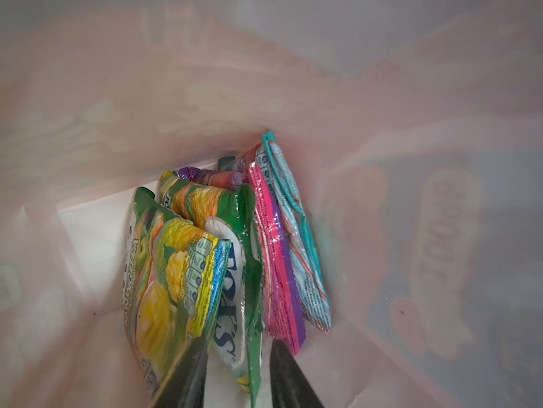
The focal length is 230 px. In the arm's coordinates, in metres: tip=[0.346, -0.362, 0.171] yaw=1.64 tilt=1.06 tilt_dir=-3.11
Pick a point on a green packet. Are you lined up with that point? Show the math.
Green packet: pixel (218, 208)
Where the gripper would land if it went straight down: (235, 352)
Gap right in the picture ≈ -0.012 m
Gap up in the picture ≈ 0.067 m
Picture right, in the arm's axes = (cos(yaw), sin(yaw)) = (cos(1.64), sin(1.64)) = (-0.069, 0.998)
Picture up, in the arm's axes = (-sin(yaw), cos(yaw)) = (-0.998, -0.069)
Move = gap right × picture right + gap up × picture up = -0.012 × (-0.069, 0.998) + 0.067 × (-0.998, -0.069) = (-0.066, -0.017) m
Goal = tip + move = (0.346, -0.362) + (-0.066, -0.017) = (0.280, -0.379) m
Distance to move = √((-0.066)² + (-0.017)²) = 0.068 m
Lined up (within 0.02 m)? 0.068 ≥ 0.02, so no
